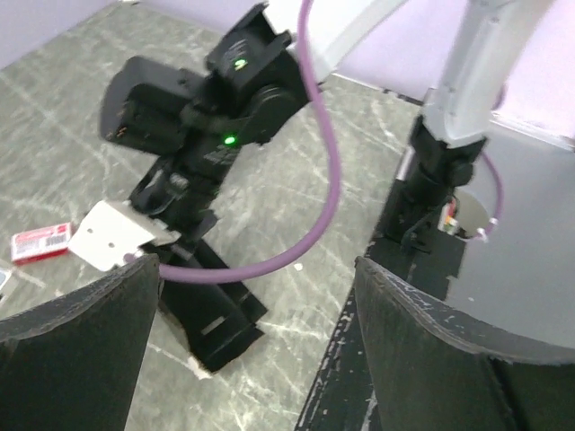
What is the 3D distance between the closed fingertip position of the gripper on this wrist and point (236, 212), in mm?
407

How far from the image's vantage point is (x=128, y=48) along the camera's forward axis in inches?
29.51

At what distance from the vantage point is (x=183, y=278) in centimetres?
29.9

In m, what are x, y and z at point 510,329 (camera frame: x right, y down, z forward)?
(0.279, 0.143, 0.491)

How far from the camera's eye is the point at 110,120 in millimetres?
285

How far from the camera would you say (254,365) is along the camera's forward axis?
1.417ft

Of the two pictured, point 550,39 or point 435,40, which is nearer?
point 550,39

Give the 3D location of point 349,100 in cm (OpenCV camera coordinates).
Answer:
(11.6, -21.6, 73.1)

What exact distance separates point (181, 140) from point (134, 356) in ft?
0.756

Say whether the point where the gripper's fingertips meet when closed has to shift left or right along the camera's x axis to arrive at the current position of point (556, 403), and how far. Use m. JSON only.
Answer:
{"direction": "right", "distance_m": 0.045}

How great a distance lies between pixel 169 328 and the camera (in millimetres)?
442

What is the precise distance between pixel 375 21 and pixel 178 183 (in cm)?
20.5

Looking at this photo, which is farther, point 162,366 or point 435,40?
point 435,40

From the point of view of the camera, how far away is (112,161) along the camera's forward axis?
578 mm

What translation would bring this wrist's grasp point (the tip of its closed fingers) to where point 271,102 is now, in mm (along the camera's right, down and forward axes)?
(0, -104, 147)

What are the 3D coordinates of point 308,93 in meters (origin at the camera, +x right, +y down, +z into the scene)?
(0.016, -0.095, 0.304)

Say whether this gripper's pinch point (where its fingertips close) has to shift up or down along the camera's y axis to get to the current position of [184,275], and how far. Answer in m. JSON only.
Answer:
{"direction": "down", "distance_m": 0.028}

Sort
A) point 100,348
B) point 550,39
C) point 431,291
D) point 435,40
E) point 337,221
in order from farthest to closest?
point 435,40 → point 550,39 → point 337,221 → point 431,291 → point 100,348

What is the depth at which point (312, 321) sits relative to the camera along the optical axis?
1.539ft

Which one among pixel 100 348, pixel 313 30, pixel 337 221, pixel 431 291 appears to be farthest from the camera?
pixel 337 221

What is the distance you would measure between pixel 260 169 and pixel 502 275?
1.229ft

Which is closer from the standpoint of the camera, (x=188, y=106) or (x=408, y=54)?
(x=188, y=106)

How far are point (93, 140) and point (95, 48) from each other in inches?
10.09

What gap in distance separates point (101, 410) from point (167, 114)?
9.47 inches

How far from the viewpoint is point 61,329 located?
78 mm

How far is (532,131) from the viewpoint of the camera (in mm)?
732

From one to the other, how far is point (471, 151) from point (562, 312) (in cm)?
25.1
